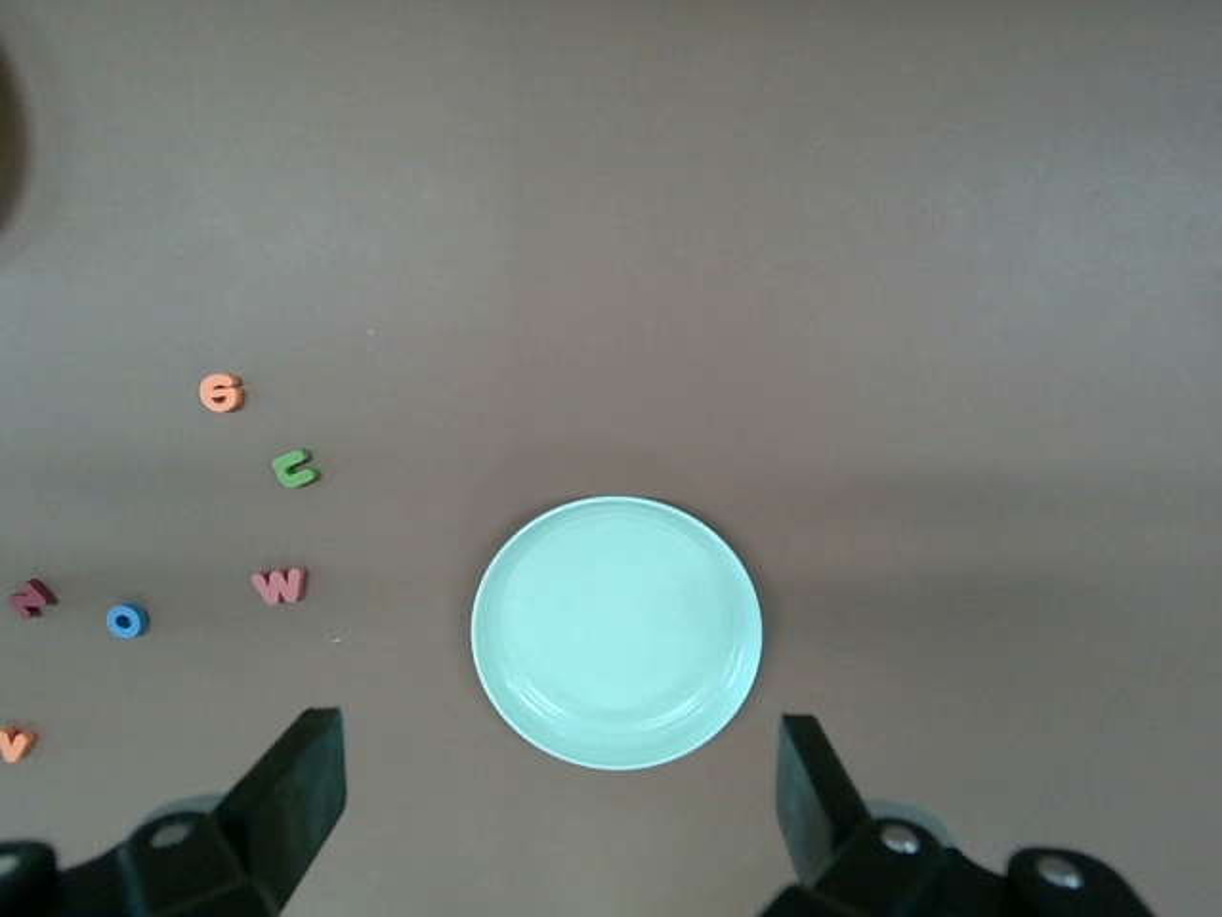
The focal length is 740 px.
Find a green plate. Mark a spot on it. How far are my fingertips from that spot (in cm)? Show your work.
Where the fingertips would meet: at (567, 730), depth ~ 16.4 cm
Green plate: at (615, 631), depth ~ 52.1 cm
Forward = object depth - fingertip depth = 52.1 - 16.4 = 35.7 cm
Right of the fingertips ~ 1.1 cm
Down from the fingertips ~ 6.0 cm
Distance = sqrt(forward**2 + right**2 + down**2) = sqrt(35.7**2 + 1.1**2 + 6.0**2) = 36.2 cm
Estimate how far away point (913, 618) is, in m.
0.517
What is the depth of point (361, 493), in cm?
51.5
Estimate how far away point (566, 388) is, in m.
0.496
